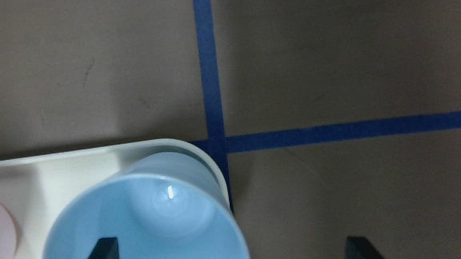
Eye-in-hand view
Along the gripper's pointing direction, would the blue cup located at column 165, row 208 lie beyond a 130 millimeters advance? No
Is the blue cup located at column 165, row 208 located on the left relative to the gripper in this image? Yes
